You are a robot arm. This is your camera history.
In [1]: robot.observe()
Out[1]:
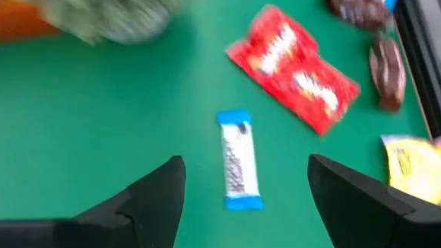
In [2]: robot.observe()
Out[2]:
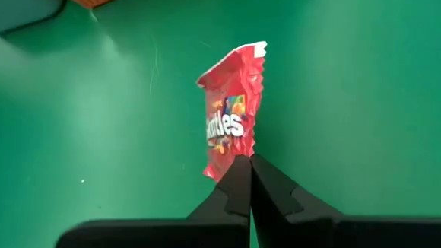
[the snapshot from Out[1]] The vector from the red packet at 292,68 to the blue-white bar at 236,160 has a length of 119 mm.
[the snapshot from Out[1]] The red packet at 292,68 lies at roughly 271 mm from the camera.
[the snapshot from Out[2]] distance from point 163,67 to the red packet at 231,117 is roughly 130 mm
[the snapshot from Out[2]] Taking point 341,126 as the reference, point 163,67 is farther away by 69 mm.
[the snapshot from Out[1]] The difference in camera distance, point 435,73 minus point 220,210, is 46 mm.
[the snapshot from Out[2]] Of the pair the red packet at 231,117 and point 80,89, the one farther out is point 80,89.
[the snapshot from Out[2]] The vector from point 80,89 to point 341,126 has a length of 248 mm.
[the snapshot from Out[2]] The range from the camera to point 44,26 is 322 mm.
